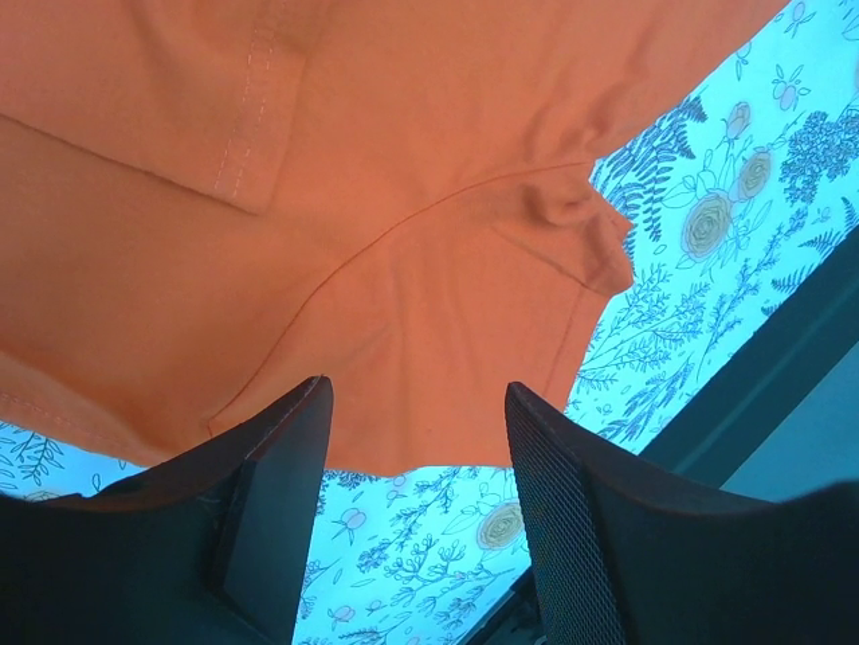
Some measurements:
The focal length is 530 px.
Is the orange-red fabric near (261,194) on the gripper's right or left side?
Relative to the end effector, the orange-red fabric falls on the left.
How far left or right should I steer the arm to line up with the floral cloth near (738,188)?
The side-to-side move that centers the gripper on the floral cloth is 18.5 cm to the right.
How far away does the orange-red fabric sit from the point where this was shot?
The camera is separated from the orange-red fabric by 18.9 cm.
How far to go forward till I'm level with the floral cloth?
The fingertips would draw level with the floral cloth after a forward move of 17.3 cm.
